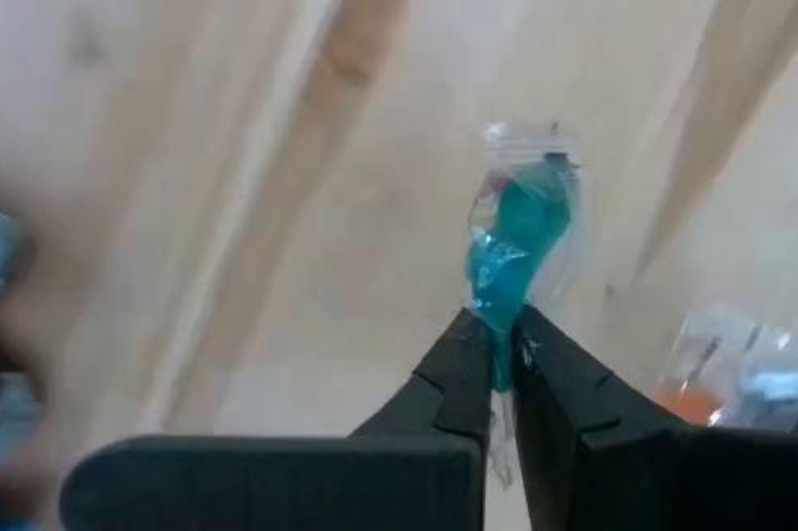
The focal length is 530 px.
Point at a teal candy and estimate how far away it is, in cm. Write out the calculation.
Pixel: (509, 250)
Edge pixels: (469, 250), (534, 274)
Size in the image = sqrt((534 - 469)^2 + (274 - 250)^2) = 69 px
Real size ≈ 1.3 cm
Depth = focal length * real size / size in the image = 530 * 1.3 / 69 = 10.0 cm
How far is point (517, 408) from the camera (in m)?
0.086
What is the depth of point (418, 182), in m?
0.139
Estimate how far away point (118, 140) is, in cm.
12.9
